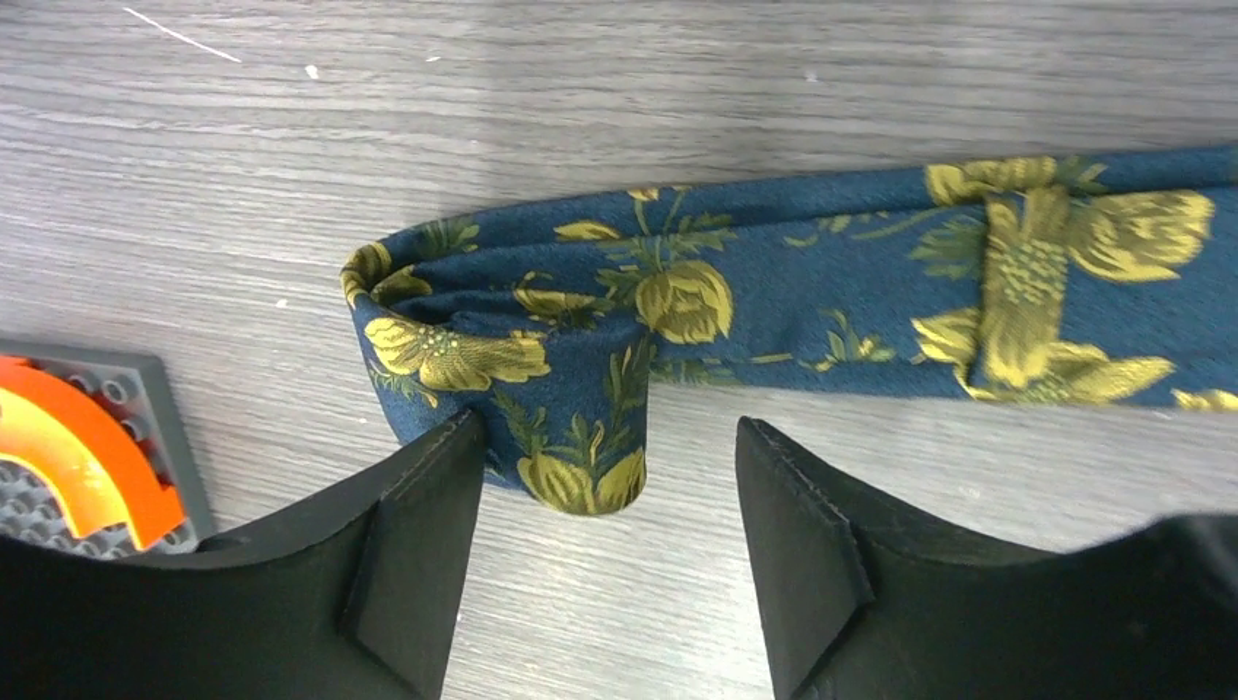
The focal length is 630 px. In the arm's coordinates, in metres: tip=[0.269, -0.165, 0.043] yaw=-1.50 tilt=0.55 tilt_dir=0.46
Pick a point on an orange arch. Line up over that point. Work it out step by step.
Orange arch: pixel (66, 441)
Going straight down, the gripper lands at: (608, 429)
Error right in the image ≈ -0.196 m
Error up in the image ≈ -0.033 m
Image right, in the arm's axes = (cos(yaw), sin(yaw)) = (cos(-1.50), sin(-1.50)) = (0.071, -0.997)
Image up, in the arm's axes = (-sin(yaw), cos(yaw)) = (0.997, 0.071)
Move = error right · image right + error up · image up = -0.196 · (0.071, -0.997) + (-0.033) · (0.997, 0.071) = (-0.047, 0.193) m
Goal = tip + move = (0.269, -0.165) + (-0.047, 0.193) = (0.222, 0.028) m
Length of the move = √((-0.047)² + 0.193²) = 0.199 m
Already lined up (within 0.02 m)? 0.199 ≥ 0.02, so no
